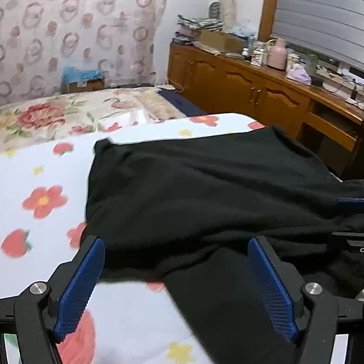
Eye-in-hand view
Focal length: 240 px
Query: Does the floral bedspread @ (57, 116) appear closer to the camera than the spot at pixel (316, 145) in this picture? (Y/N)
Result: Y
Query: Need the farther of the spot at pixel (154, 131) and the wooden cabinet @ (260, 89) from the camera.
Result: The wooden cabinet @ (260, 89)
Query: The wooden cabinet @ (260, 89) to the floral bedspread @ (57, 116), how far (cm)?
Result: 120.5cm
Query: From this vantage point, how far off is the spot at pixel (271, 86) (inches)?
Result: 52.7in
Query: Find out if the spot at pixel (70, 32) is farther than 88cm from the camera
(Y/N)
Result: Y
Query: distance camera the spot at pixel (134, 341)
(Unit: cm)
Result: 15.4cm
